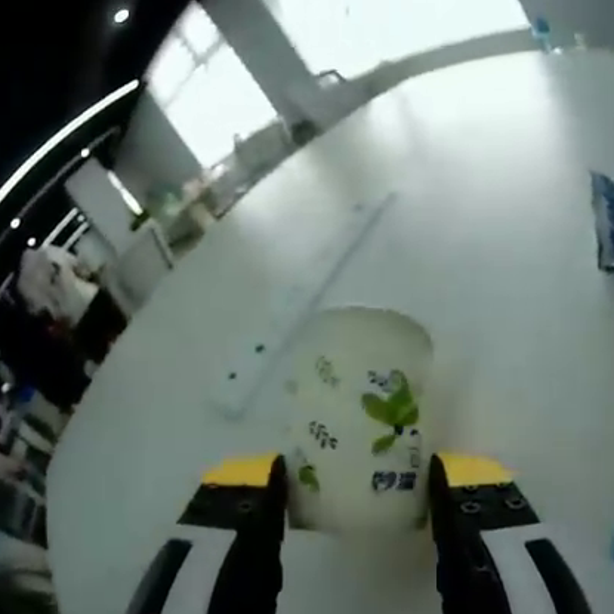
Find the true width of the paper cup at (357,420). Around 0.048 m, I'd say.
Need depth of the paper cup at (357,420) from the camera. The depth is 0.097 m.
